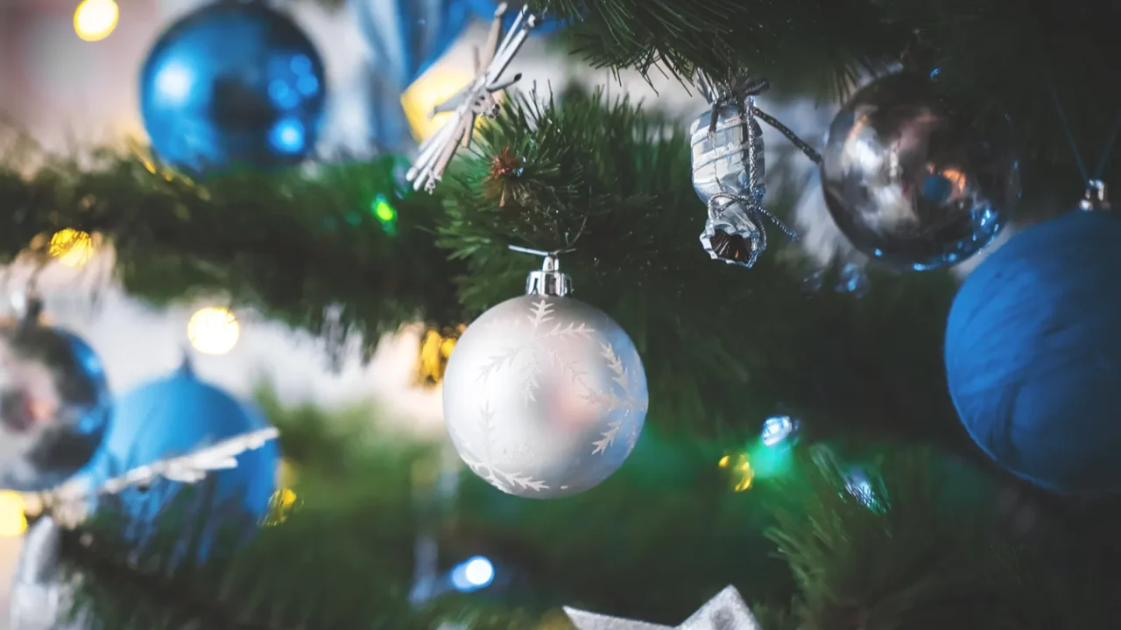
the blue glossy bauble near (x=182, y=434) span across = 7 cm
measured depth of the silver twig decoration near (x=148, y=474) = 38 cm
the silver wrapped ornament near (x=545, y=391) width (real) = 7 cm
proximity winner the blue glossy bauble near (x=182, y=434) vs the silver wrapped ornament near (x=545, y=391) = the silver wrapped ornament
